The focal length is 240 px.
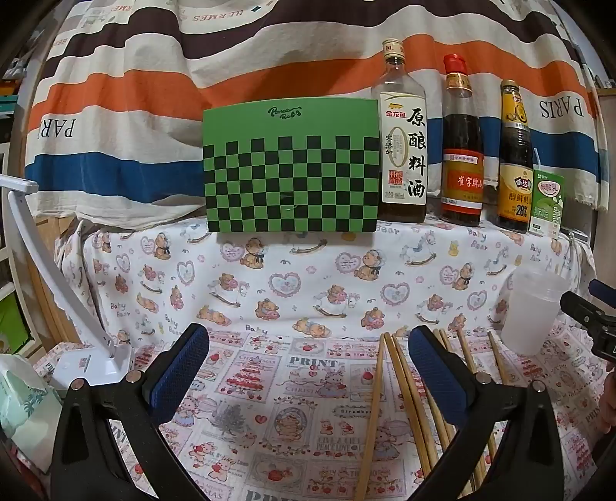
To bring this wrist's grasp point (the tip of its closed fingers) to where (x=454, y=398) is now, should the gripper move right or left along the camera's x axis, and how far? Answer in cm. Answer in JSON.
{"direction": "right", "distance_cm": 5.0}

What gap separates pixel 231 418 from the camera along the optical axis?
0.549 ft

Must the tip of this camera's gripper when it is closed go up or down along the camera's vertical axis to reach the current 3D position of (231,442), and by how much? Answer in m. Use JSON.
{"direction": "down", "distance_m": 0.116}

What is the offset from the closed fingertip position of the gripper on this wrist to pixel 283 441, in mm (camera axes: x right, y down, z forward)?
(-18, 114, 18)

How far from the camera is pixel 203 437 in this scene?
0.142m

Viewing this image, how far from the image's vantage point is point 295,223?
22.7cm

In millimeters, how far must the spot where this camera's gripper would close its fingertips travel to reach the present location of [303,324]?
167

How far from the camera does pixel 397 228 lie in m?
0.245

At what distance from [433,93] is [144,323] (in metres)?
0.562

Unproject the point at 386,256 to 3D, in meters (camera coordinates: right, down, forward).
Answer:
(0.089, -0.001, 0.254)

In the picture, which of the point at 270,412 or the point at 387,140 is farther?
the point at 387,140

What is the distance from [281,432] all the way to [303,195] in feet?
0.700

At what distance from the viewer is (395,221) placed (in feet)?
0.890

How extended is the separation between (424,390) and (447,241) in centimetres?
16.8

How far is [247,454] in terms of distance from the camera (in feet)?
0.434

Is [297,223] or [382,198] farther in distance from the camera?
[382,198]

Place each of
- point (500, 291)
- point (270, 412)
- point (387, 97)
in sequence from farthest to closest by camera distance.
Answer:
point (500, 291) > point (387, 97) > point (270, 412)

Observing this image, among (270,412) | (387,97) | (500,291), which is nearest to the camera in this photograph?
(270,412)

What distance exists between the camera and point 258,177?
212 millimetres

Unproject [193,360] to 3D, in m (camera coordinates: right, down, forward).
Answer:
(-0.047, 0.043, 0.083)

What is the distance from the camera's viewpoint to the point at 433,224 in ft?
0.834

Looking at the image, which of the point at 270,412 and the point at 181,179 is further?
the point at 181,179

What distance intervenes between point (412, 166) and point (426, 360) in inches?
9.20

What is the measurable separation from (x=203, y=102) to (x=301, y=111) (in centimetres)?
16.7

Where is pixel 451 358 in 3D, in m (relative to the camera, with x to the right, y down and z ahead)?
(0.054, 0.038, 0.070)

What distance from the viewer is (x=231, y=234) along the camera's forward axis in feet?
0.834

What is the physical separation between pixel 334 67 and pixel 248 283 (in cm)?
33.2
